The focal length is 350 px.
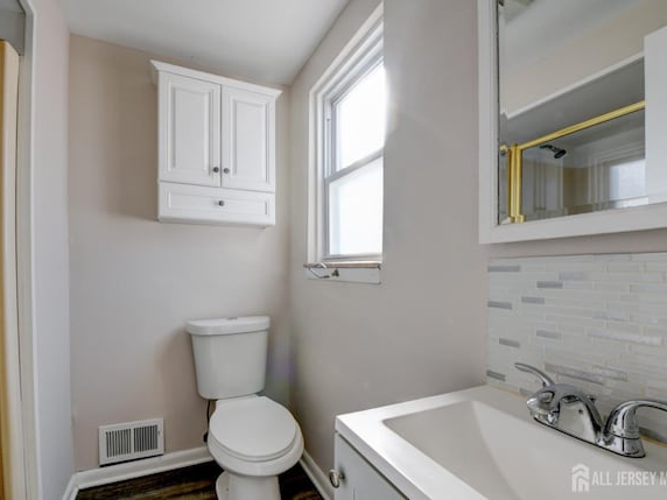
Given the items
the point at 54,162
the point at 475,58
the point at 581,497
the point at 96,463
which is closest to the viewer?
the point at 581,497

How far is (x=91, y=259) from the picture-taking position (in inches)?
70.0

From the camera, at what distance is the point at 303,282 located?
2.01 m

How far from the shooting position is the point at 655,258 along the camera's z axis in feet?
1.93

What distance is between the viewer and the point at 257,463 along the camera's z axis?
130cm

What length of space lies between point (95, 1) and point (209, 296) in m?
1.51

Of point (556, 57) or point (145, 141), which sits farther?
point (145, 141)

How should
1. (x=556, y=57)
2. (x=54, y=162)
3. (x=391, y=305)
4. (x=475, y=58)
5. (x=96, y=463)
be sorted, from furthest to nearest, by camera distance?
(x=96, y=463) > (x=54, y=162) > (x=391, y=305) > (x=475, y=58) > (x=556, y=57)

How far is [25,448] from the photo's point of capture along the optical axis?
119cm

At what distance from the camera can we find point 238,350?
6.22ft

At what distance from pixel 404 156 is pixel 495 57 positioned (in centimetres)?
40

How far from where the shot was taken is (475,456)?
2.37ft

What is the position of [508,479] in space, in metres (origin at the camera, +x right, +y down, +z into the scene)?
(0.33, 0.43, 0.68)

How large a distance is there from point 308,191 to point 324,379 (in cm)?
100

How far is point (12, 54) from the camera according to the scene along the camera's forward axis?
1126 mm

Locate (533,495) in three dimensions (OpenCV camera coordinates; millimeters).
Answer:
(352, 435, 635)

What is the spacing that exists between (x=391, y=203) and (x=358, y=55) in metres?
0.82

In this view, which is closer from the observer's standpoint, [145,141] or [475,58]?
[475,58]

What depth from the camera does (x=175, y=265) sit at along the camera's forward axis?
6.40 feet

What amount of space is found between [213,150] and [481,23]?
139 cm

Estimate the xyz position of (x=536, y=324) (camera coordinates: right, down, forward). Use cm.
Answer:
(44, 16, 77)

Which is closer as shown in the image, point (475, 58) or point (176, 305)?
point (475, 58)

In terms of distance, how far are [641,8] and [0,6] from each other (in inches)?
68.4
